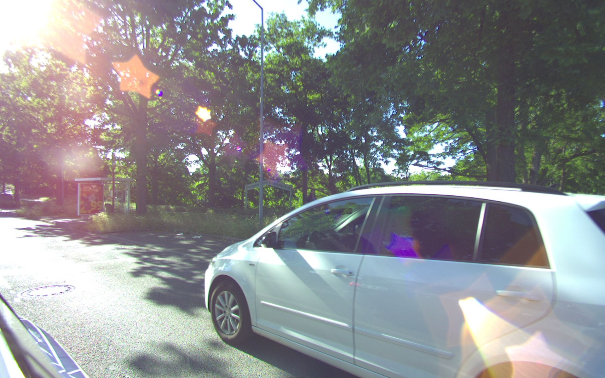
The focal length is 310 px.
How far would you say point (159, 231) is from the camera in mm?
12867

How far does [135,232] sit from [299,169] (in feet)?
38.9

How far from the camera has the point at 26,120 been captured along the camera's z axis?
22331 mm

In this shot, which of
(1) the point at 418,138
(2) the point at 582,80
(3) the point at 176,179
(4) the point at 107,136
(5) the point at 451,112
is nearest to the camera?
(2) the point at 582,80

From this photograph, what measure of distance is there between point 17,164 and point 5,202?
8118 millimetres

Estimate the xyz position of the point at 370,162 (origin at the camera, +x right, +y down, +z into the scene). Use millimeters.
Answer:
(5269, -1804, 22776)

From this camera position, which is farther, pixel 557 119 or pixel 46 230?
pixel 46 230

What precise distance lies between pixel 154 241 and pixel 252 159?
9.37 m

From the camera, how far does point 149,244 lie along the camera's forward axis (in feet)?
32.3

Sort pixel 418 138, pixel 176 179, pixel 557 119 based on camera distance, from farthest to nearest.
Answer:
pixel 176 179, pixel 418 138, pixel 557 119

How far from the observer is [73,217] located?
68.8 ft

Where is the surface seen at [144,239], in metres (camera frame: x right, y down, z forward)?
(-5.41, 1.77, 11.11)

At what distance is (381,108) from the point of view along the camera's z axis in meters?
4.74

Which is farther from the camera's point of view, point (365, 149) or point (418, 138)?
point (418, 138)

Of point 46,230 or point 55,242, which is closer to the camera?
point 55,242

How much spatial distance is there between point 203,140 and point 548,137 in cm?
2049

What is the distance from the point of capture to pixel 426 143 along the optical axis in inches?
1149

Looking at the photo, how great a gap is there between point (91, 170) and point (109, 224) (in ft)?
190

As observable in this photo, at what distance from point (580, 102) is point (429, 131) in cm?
2138

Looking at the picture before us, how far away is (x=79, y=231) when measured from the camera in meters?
14.1

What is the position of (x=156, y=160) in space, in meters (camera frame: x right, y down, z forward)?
(-13.72, -2.57, 30.40)

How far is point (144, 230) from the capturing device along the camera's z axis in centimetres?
1286

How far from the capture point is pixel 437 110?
8109 millimetres
